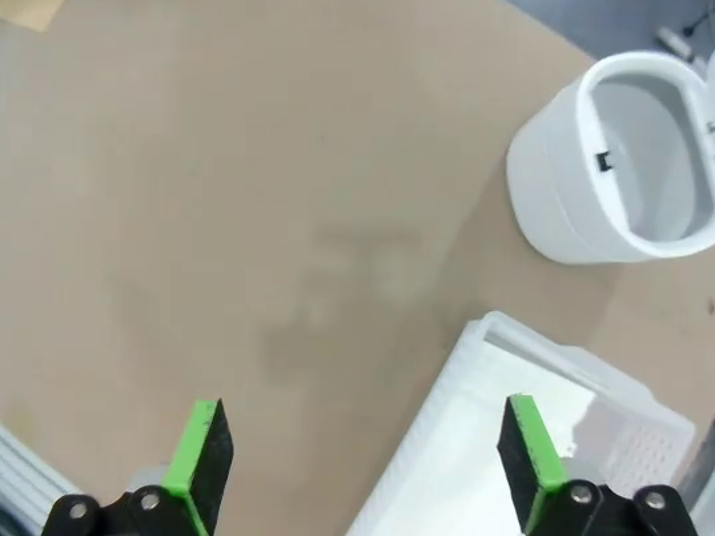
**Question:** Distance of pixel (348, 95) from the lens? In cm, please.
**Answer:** In this image, the depth of pixel (348, 95) is roughly 38.3 cm.

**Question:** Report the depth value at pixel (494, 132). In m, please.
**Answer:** Along the camera's viewing axis, pixel (494, 132) is 0.385 m out.

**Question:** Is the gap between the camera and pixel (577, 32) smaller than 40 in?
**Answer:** No

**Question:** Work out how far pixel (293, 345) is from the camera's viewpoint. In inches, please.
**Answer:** Pixel (293, 345) is at a depth of 14.9 in.

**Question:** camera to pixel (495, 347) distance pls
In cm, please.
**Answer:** Seen from the camera, pixel (495, 347) lies at a depth of 37.4 cm.

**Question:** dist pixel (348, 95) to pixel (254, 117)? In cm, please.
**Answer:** The 3D distance between pixel (348, 95) and pixel (254, 117) comes to 7.9 cm.

